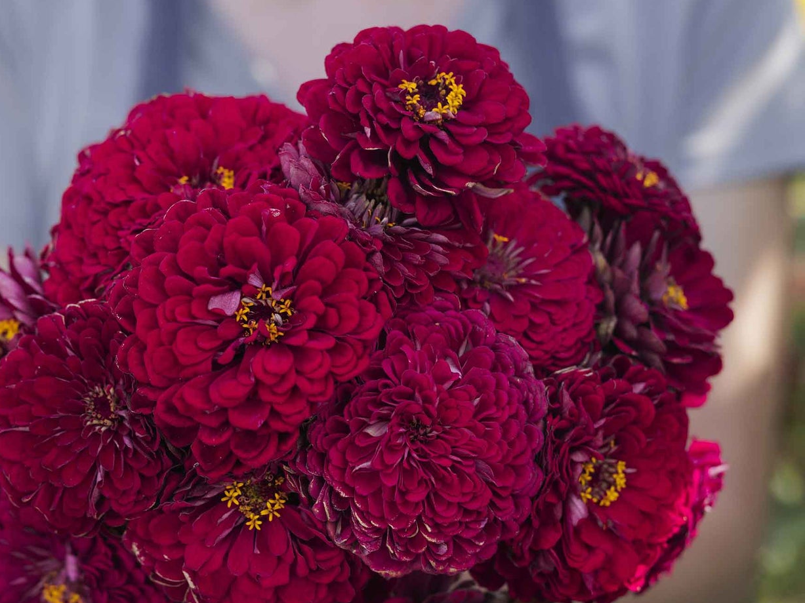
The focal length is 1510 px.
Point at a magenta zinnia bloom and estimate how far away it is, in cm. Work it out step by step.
Location: (246, 321)
Edge pixels: (197, 463), (294, 193)
Apparent span = √((294 - 197)² + (463 - 193)²) = 287 px
True span ≈ 10.1 cm
Depth = focal length · true span / apparent span = 1510 · 10.1 / 287 = 53.1 cm
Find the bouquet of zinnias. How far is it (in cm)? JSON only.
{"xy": [340, 390], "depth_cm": 54.6}
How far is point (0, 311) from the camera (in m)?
0.597
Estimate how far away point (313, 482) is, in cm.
54.1
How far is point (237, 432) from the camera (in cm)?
53.0
